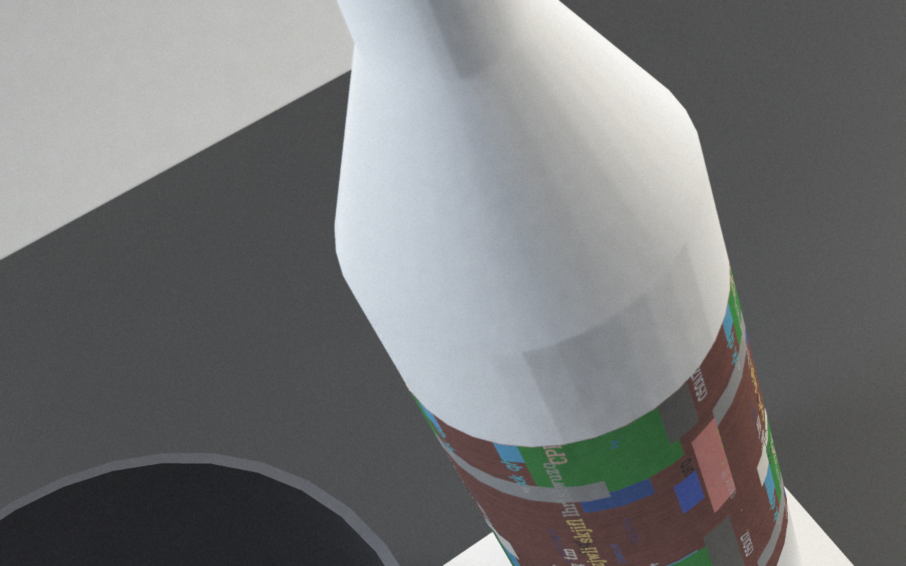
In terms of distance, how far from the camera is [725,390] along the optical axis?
0.34m

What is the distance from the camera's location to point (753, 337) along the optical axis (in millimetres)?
502

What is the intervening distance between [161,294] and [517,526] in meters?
0.26

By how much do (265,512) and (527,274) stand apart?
0.17 meters

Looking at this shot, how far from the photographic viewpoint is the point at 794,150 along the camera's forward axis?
54.0cm

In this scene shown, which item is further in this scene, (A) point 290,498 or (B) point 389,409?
(B) point 389,409

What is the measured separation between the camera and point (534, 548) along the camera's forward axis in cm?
37.1

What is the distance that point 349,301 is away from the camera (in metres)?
0.56

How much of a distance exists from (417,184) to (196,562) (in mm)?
218

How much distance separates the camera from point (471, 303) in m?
0.29

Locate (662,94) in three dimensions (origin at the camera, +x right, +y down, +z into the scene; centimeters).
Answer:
(4.1, -3.7, 30.7)

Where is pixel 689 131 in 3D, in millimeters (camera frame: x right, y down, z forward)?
(46, -30, 308)

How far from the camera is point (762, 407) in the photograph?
37.8cm

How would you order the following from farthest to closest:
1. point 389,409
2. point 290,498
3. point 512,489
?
point 389,409 > point 290,498 > point 512,489

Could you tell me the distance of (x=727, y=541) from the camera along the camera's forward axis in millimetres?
377

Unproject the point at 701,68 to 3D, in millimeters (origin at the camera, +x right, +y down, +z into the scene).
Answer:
(90, -78, 573)

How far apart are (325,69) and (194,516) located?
1.60 m

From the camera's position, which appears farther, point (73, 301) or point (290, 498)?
point (73, 301)

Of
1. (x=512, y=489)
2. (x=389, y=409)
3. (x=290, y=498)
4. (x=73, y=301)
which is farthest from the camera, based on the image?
(x=73, y=301)

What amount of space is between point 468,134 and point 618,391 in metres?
0.07

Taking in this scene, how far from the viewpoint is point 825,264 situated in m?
0.51

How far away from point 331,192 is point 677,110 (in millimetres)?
294
